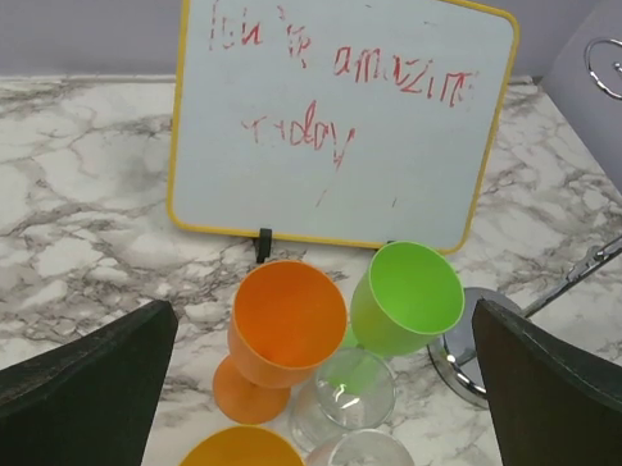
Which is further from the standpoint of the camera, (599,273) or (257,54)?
(599,273)

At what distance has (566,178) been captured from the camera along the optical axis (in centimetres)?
80.7

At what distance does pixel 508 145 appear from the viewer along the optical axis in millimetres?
814

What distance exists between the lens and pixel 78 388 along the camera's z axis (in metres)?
0.099

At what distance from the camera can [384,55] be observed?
0.521 m

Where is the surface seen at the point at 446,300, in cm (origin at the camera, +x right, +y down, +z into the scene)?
(11.4, 5.6, 41.2)

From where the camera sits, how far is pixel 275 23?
49.4cm

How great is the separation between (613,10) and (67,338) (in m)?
0.962

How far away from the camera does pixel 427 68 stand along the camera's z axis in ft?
1.752

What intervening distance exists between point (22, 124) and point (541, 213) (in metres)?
0.698

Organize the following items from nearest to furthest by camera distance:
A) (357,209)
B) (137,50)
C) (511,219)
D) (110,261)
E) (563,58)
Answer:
(110,261)
(357,209)
(137,50)
(511,219)
(563,58)

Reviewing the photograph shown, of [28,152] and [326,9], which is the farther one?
[28,152]

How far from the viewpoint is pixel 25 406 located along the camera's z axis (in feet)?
0.271

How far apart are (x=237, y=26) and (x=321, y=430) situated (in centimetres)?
37.5

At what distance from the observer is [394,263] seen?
426 mm

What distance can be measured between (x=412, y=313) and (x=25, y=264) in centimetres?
37.0

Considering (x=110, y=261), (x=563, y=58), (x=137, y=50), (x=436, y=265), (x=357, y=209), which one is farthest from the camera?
(x=563, y=58)

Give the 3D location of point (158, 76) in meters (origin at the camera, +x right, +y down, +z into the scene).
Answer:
(-0.202, -0.209, 0.689)

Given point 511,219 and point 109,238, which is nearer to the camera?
point 109,238

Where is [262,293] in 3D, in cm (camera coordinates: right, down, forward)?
(-3.6, 4.7, 38.6)

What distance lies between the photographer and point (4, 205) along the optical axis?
0.527 metres

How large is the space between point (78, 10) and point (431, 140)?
0.425m

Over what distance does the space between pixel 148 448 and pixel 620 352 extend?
1.903 feet
